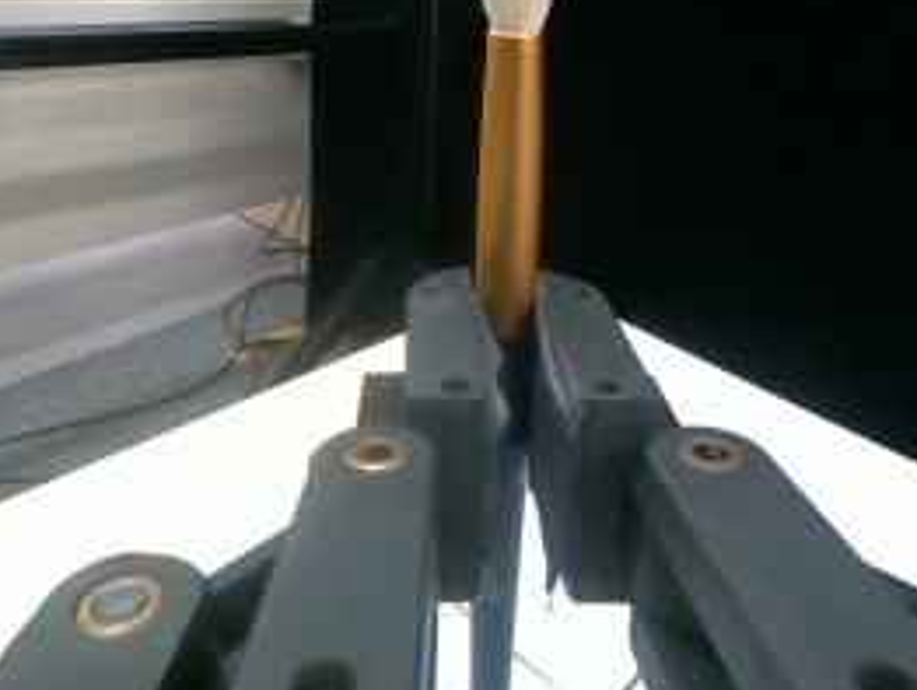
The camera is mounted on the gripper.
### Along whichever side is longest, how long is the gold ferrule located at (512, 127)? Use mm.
Approx. 37 millimeters

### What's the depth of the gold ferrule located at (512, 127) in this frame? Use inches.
Approx. 3.6 inches

